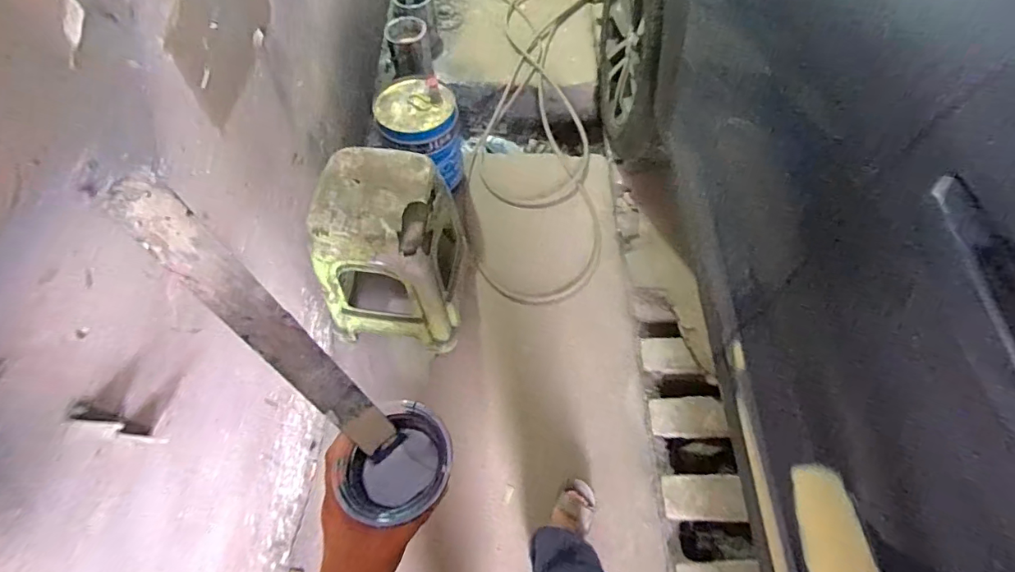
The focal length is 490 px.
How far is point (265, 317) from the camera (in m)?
0.340
